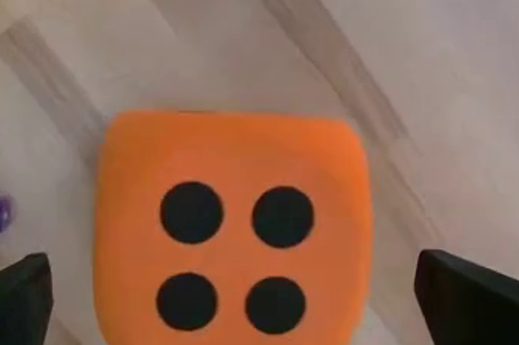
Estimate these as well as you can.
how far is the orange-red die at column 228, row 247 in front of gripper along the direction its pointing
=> 0.029 m.
